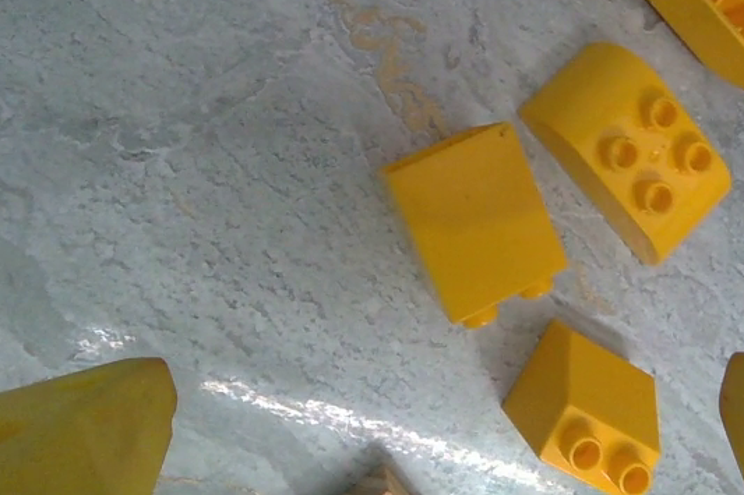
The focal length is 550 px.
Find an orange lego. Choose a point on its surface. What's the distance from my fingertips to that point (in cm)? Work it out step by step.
Where the fingertips would meet: pixel (444, 386), depth ≈ 9.3 cm
Orange lego: pixel (605, 116), depth ≈ 14.7 cm
Forward = object depth - fingertip depth = 14.7 - 9.3 = 5.4 cm
Right of the fingertips ≈ 4.4 cm
Down from the fingertips ≈ -5.2 cm
Straight-line distance = √(forward² + right² + down²) = √(5.4² + 4.4² + (-5.2)²) = 8.7 cm
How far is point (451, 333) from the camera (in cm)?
15.9
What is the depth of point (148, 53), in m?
0.14
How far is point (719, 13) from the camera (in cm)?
14.7
